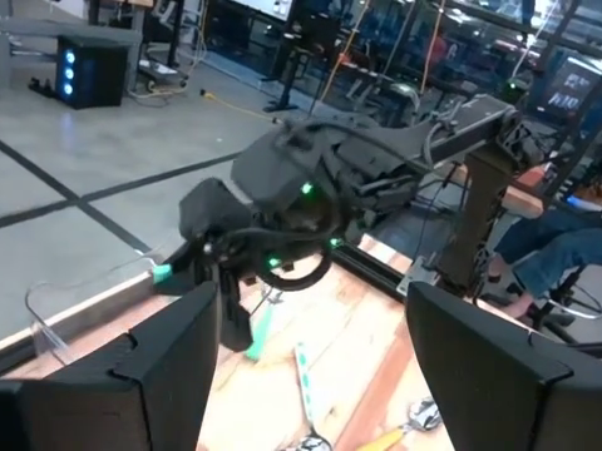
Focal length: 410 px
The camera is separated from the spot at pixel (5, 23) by 8.9ft.
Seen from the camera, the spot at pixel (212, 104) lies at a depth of 13.8ft.
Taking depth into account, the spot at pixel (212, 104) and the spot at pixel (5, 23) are 6.2ft apart.
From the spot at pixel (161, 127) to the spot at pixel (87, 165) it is 3.2ft.
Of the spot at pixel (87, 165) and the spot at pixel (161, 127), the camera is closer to the spot at pixel (87, 165).
